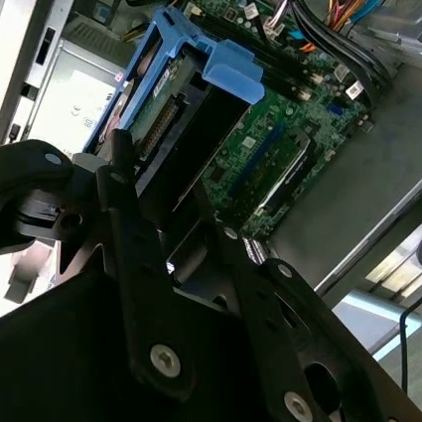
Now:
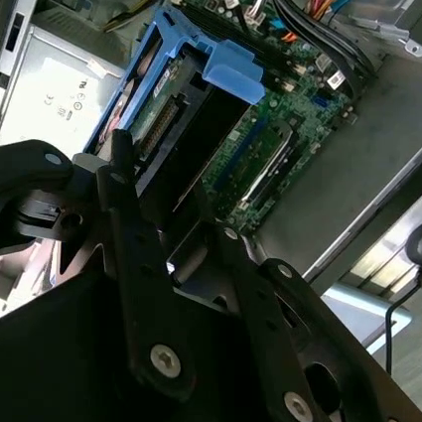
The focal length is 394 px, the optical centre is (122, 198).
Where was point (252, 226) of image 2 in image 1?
[266, 232]
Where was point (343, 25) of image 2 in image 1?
[360, 35]
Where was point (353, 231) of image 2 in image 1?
[372, 240]
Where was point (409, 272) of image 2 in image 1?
[420, 277]
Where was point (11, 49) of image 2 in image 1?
[41, 62]
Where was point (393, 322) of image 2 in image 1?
[405, 327]
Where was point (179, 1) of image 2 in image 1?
[199, 12]
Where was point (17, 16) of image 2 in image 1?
[48, 30]
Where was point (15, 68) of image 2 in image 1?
[44, 80]
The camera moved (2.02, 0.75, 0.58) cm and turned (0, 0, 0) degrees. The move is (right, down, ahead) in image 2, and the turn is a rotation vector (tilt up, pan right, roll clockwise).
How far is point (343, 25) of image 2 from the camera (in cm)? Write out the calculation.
Match in image 1: (360, 35)
Lens distortion: too large to triangulate
Depth by eye ≈ 36.3 cm
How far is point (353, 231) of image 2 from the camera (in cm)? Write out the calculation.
Match in image 1: (372, 240)
Lens distortion: small
Without the rotation = (372, 240) rotated by (0, 0, 0) degrees = (372, 240)
Disparity in x = 372 − 353 = 19 px
Pixels from centre = 372 − 122 = 250 px
Depth = (focal length × move right − pixels from centre × move ahead) / disparity = (394 × 2.02 − 250 × 0.58) / 19 = (795.88 − 145) / 19 = 650.88 / 19 = 34.3 cm
